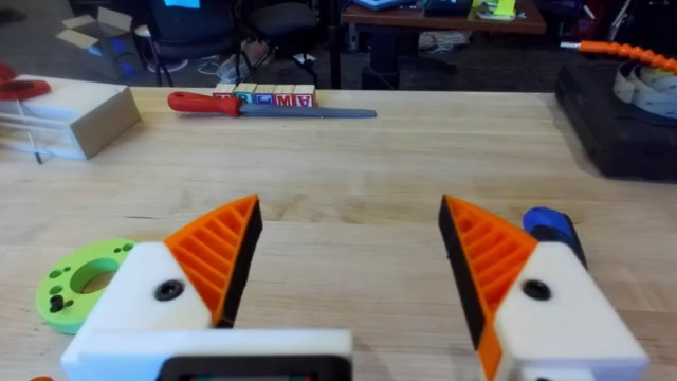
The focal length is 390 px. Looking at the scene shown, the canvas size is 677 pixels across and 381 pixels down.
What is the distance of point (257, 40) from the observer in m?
2.556

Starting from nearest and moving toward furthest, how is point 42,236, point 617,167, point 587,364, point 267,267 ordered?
point 587,364 → point 267,267 → point 42,236 → point 617,167

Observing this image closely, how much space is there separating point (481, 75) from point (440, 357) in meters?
2.665

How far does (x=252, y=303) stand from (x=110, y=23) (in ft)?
10.813

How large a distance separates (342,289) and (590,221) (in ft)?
0.888

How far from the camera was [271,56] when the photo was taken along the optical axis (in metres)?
2.838

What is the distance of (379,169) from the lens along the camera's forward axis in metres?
0.473

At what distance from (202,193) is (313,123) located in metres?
0.194

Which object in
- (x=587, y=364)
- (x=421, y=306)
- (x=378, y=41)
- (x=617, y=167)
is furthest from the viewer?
(x=378, y=41)

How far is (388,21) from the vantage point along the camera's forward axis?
51.90 inches

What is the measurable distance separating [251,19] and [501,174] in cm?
228.9

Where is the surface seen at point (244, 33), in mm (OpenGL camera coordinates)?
(-581, 899, -2290)

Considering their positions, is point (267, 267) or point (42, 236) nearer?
point (267, 267)

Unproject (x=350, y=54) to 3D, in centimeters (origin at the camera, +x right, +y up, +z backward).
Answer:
(5.9, 102.0, -302.2)

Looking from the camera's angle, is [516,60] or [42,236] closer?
[42,236]

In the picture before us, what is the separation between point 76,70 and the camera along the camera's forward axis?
303.5 centimetres

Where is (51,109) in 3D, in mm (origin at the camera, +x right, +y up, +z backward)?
(-376, 97, -498)

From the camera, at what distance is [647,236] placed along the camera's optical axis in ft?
1.263

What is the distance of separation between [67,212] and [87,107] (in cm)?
15.4

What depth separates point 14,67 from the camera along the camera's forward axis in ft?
10.161

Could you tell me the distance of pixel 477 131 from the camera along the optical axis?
0.539m

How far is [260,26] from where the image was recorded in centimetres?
231.6

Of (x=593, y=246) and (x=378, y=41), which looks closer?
(x=593, y=246)
